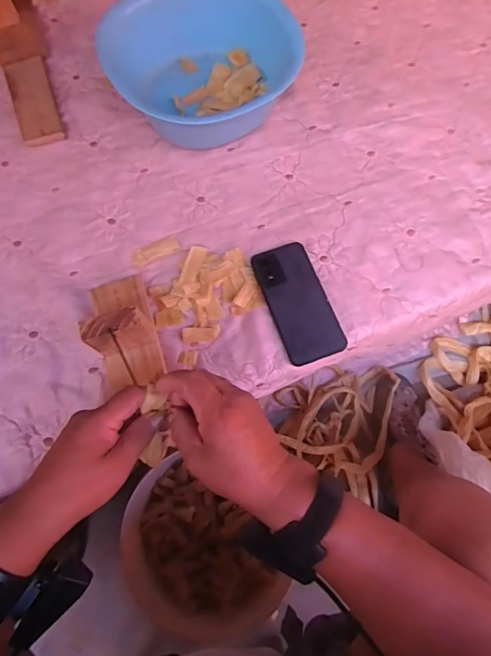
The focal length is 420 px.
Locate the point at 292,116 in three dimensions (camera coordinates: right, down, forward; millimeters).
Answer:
(74, -337, 666)

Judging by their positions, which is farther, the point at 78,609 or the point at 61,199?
the point at 78,609

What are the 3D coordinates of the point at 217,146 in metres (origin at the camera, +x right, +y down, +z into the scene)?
(-0.043, -0.280, 0.646)

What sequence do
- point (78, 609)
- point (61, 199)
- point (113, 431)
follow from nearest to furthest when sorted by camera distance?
point (113, 431) → point (61, 199) → point (78, 609)

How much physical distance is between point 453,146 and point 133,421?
24.29 inches

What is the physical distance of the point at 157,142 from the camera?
2.147 feet

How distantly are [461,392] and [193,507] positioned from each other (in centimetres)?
59.7

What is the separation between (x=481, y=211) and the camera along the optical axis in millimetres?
611

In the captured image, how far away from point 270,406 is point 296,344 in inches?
14.95

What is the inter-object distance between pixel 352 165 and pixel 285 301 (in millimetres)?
251

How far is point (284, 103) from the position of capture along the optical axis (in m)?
0.673

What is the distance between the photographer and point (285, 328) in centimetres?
55.5

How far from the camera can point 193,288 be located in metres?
0.566

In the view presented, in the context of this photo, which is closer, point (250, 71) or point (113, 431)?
point (113, 431)

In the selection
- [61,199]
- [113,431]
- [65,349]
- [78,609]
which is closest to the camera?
[113,431]

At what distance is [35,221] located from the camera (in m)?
0.625

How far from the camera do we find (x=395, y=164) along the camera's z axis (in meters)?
0.642

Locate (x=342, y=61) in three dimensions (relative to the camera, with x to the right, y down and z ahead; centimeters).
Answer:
(16.3, -44.9, 70.5)

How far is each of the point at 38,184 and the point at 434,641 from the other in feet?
2.365

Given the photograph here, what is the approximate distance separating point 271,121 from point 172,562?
71.6 cm

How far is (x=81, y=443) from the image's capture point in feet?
1.145

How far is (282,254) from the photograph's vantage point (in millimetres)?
586

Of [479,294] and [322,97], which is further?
[322,97]
